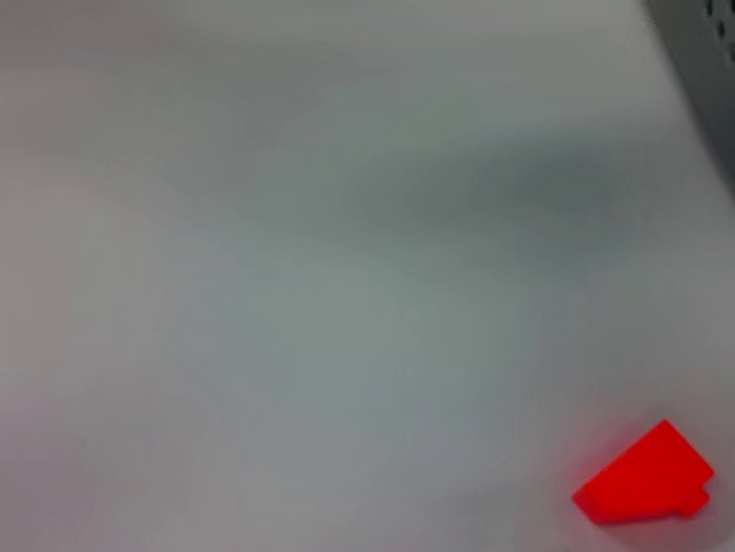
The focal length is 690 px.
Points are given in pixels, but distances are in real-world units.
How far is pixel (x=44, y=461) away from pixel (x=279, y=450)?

Somewhere around 74 mm.

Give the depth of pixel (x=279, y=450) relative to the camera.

Roughly 218 mm from the viewpoint.

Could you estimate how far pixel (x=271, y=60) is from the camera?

292 mm or so.

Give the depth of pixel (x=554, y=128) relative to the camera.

It's roughly 269 mm from the lens.

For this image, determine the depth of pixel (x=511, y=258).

Approximately 245 mm.

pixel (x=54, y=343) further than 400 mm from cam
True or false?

false

